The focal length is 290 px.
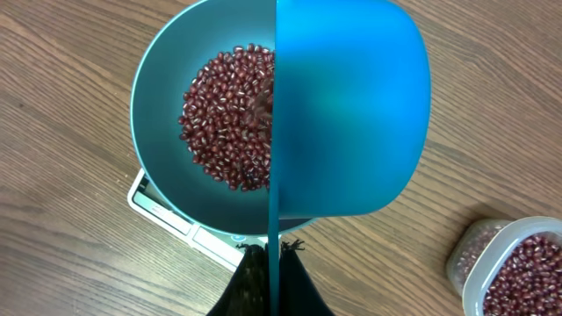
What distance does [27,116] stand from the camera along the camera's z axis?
295 mm

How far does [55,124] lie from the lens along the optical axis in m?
0.295

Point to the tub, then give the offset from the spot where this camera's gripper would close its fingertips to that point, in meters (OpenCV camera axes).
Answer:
(517, 262), offset (0.225, 0.065, 0.170)

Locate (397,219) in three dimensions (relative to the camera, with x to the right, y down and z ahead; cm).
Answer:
(12.3, 6.5, 29.4)

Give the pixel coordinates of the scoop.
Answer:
[347, 115]

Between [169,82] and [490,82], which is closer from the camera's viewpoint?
[169,82]

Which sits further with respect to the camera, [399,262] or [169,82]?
[399,262]

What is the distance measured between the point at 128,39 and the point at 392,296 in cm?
38.2

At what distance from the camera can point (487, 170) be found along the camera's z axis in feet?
0.946

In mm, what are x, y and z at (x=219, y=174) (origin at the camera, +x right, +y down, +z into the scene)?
(-51, 15, 245)

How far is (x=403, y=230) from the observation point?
0.294 meters

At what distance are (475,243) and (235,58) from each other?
275mm

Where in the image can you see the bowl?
(154, 88)

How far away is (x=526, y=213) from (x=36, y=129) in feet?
1.695

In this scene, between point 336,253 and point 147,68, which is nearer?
point 147,68

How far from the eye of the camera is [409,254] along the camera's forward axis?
296 millimetres

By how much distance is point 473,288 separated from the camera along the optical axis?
227 mm

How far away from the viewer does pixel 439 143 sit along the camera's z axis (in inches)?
11.32

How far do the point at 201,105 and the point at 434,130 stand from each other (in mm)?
228

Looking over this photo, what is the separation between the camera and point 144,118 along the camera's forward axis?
201 mm
